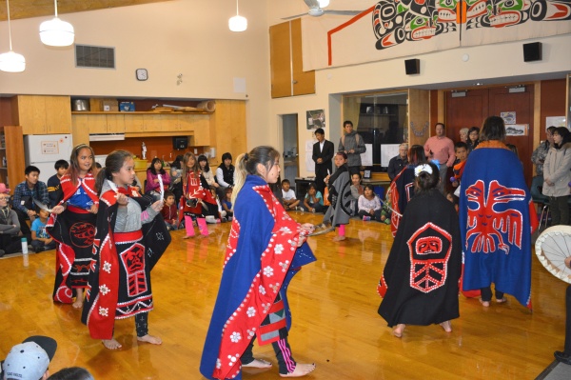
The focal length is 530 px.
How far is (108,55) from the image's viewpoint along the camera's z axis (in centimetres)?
1000

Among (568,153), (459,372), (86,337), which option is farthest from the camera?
(568,153)

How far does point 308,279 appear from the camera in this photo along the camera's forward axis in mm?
5391

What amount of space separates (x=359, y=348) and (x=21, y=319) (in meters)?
2.86

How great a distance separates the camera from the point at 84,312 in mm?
3674

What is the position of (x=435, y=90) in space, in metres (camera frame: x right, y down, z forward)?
(2.82, -1.86, 9.97)

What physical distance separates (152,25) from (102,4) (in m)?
2.60

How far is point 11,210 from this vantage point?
730cm

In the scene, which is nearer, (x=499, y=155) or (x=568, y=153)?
(x=499, y=155)

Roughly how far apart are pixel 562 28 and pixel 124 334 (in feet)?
22.4

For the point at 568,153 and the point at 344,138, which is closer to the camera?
the point at 568,153

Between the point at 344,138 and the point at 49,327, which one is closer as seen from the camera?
the point at 49,327

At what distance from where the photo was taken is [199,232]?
26.7ft

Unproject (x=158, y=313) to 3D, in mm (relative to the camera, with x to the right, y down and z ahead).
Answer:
(-1088, 1059, 4535)

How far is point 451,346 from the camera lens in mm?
3656

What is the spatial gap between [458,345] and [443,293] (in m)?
0.39

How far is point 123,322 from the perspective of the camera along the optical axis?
4402 millimetres

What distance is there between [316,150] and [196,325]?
6.05 metres

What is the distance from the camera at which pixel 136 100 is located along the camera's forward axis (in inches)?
434

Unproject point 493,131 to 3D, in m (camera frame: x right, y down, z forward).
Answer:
(1.66, -0.46, 4.23)

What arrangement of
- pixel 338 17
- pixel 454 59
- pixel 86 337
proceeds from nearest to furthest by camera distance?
pixel 86 337 → pixel 454 59 → pixel 338 17

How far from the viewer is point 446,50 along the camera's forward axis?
8.62 m

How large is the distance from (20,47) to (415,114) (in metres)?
6.99
